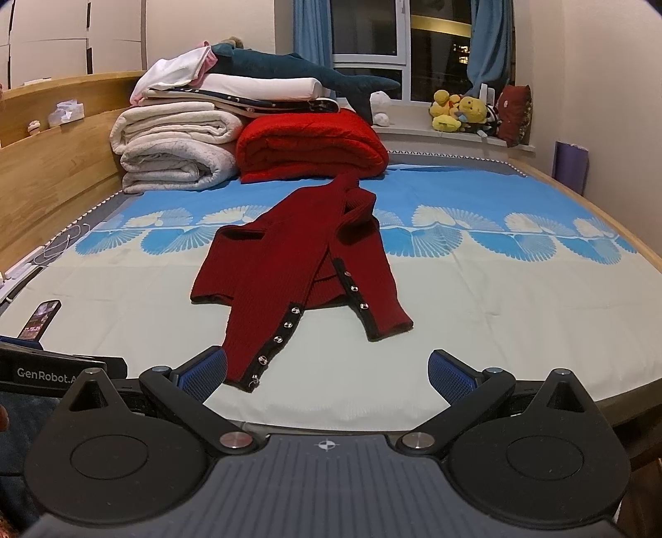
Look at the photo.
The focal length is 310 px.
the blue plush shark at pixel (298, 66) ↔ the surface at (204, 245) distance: 0.881 m
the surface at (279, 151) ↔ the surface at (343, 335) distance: 0.827 m
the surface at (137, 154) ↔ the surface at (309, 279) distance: 1.033 m
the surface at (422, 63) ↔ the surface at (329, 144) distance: 1.606 m
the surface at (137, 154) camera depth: 1.009 m
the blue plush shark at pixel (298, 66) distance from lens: 1.043 m
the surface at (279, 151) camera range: 1.034 m
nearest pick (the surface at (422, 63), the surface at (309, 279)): The surface at (309, 279)
